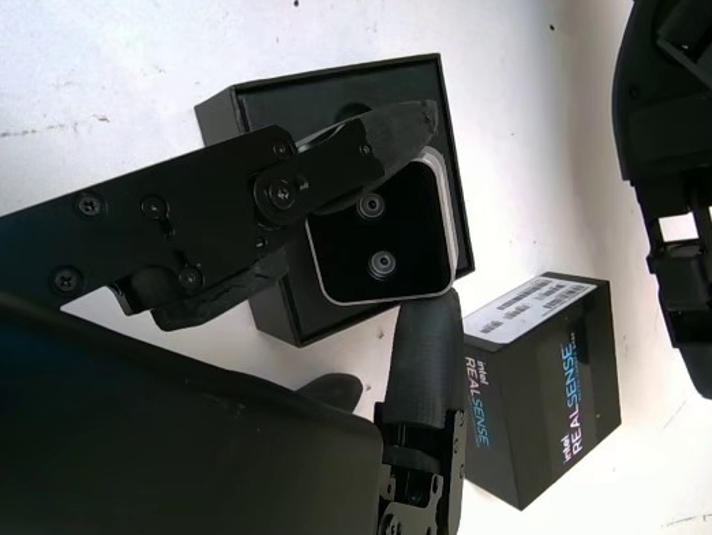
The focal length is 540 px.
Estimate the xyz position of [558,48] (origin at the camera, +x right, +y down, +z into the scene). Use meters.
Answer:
(0.110, -0.119, 0.297)

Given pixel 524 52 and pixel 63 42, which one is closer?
pixel 63 42

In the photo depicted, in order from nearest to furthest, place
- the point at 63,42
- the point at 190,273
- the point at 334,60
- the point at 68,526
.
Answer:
1. the point at 68,526
2. the point at 190,273
3. the point at 63,42
4. the point at 334,60

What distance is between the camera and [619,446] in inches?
15.30

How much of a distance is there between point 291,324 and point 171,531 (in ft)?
0.41

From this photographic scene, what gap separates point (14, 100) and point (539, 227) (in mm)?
256

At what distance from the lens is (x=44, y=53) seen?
168mm

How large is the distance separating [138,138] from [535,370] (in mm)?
204

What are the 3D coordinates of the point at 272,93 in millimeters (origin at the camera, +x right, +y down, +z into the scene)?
(-27, -55, 171)

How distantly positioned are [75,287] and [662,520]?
1.692 ft

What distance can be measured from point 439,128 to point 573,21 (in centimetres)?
15.0

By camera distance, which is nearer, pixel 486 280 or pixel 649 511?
pixel 486 280

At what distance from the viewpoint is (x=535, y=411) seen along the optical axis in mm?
266

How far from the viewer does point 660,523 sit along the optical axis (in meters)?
0.44

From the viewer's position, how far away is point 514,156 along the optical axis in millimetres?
289

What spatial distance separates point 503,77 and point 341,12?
0.322 feet

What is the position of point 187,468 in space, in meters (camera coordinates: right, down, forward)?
(-0.020, 0.024, 0.063)

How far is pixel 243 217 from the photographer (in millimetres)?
88

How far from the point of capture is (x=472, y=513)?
0.31 m

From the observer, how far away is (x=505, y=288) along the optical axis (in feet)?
0.98

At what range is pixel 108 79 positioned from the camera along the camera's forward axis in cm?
17.8

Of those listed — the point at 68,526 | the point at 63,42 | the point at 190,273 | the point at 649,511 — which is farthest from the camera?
the point at 649,511

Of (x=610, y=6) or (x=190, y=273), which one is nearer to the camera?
(x=190, y=273)
